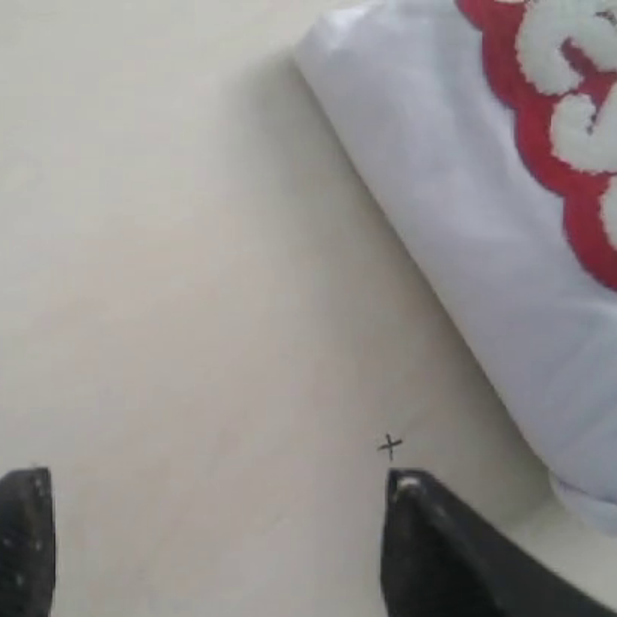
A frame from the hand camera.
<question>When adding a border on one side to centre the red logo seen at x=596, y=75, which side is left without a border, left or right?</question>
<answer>Left</answer>
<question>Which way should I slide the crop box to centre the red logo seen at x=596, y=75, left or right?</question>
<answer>Right</answer>
